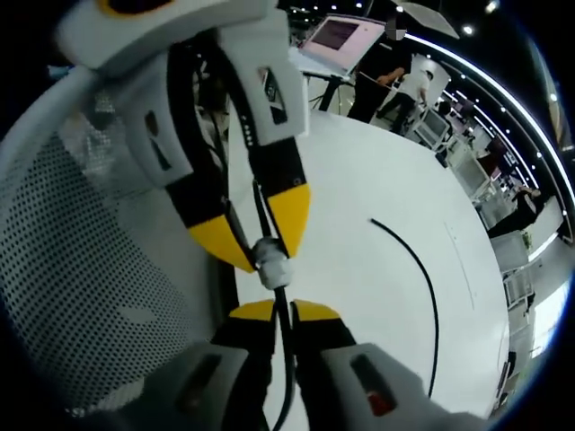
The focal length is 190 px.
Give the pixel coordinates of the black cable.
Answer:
(288, 361)

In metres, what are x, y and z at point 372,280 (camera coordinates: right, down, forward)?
(0.128, 0.094, 0.254)

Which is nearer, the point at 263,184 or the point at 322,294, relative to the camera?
the point at 263,184

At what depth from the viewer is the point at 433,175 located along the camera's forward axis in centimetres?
58.3

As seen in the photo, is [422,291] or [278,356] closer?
[278,356]

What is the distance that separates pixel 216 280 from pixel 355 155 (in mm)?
414

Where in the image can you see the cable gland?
[270,262]

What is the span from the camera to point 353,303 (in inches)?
8.94

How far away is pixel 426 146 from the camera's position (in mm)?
2178

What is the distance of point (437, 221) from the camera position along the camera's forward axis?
40.5 centimetres

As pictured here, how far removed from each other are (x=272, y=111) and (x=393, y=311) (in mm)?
299

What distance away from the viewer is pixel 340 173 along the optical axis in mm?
374

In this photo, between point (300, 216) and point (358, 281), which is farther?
point (358, 281)

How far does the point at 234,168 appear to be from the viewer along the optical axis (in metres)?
0.303

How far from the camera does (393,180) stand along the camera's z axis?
16.94 inches

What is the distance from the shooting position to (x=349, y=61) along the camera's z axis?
1.264ft

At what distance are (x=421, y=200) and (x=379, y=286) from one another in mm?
334

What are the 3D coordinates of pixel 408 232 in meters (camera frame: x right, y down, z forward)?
(0.254, 0.030, 0.338)

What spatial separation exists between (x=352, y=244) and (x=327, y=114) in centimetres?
46.7
